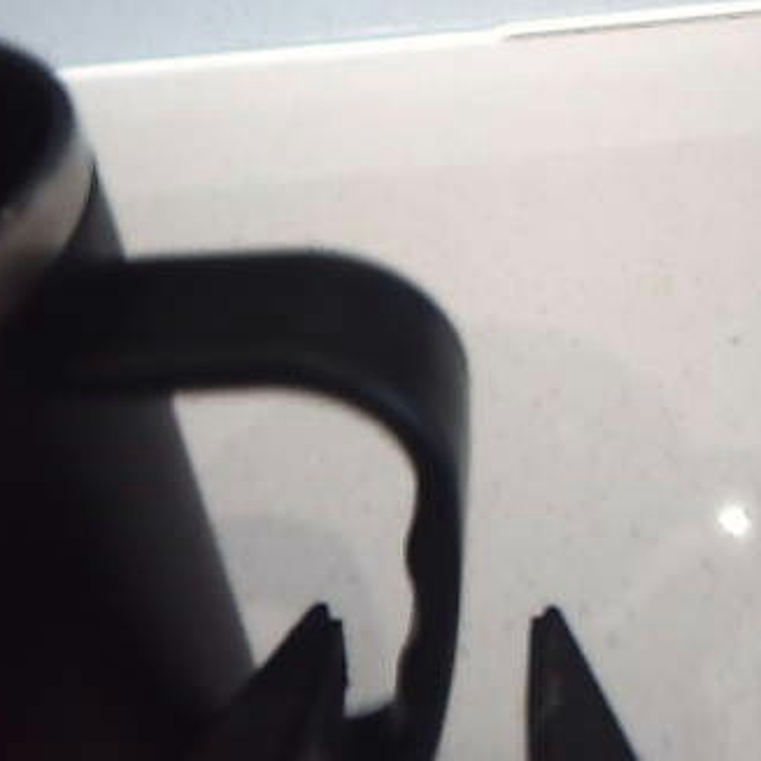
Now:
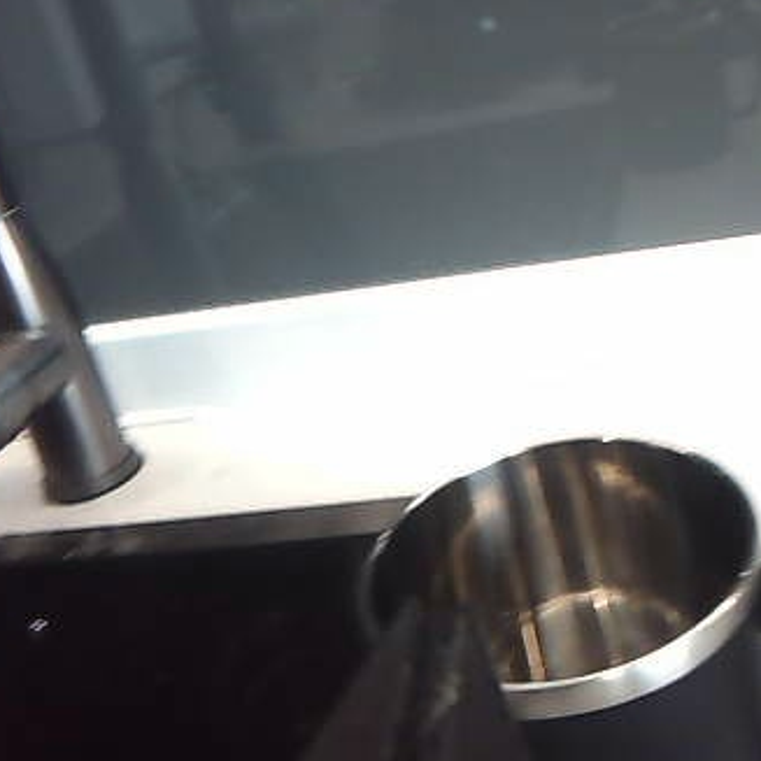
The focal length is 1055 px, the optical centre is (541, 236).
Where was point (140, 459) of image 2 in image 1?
out of view
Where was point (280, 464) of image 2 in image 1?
out of view
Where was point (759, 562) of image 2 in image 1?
[34, 235]
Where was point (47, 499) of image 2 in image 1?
out of view
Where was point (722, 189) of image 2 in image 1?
out of view
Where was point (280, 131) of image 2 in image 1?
out of view
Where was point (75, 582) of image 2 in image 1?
out of view
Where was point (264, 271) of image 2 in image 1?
out of view
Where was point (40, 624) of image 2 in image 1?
out of view
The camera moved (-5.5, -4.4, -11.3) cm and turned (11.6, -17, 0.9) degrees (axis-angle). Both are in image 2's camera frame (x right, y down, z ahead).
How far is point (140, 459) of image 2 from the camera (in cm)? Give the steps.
Same point in image 1: out of view, so can't triangulate
Estimated depth ~ 53.7 cm
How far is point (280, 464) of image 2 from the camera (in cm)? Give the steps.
Same point in image 1: out of view, so can't triangulate
Estimated depth ~ 50.4 cm
